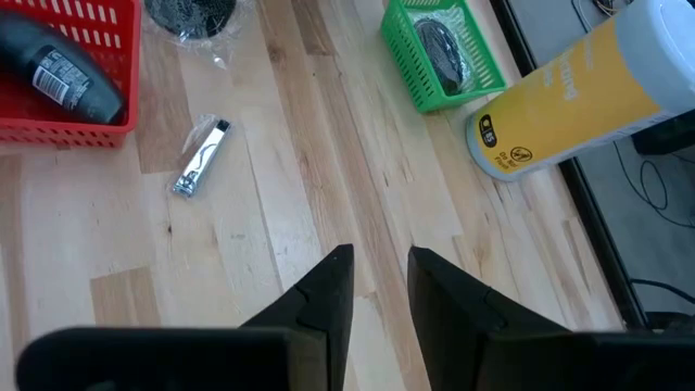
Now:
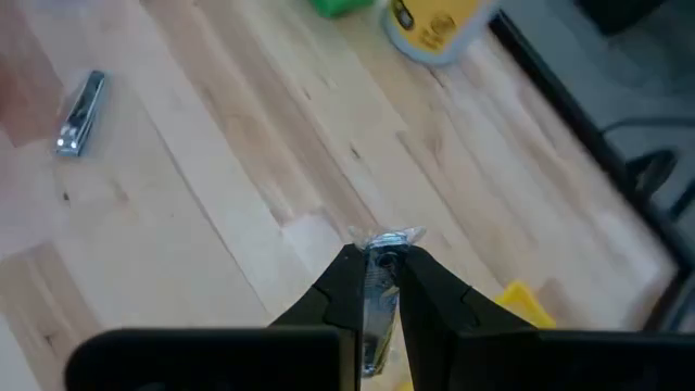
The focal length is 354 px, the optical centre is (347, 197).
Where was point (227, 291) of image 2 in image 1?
hidden
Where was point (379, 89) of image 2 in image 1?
[447, 191]
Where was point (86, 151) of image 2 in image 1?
[197, 193]
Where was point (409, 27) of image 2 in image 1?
[490, 145]
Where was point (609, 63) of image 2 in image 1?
[640, 180]
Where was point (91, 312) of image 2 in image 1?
hidden
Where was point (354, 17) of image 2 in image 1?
[442, 118]
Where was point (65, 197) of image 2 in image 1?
[169, 229]
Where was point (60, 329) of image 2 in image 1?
hidden
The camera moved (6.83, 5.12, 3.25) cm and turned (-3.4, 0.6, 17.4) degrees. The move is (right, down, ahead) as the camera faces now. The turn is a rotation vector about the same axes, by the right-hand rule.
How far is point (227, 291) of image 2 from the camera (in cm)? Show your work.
In image 1: hidden, so can't triangulate
Depth ≈ 26.3 cm
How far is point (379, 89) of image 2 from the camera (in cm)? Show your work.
In image 1: (447, 191)
Lens distortion: small
Corrected for the turn = (447, 191) rotated by (3.4, -0.6, -17.4) degrees = (434, 141)
Shift in x = 434 - 379 = 55 px
Pixels from centre = 434 - 347 = 87 px
Depth = (focal length · move right - pixels from centre · move ahead) / shift = (354 · 6.83 - 87 · 3.25) / 55 = (2417.82 - 282.75) / 55 = 2135.07 / 55 = 38.8 cm
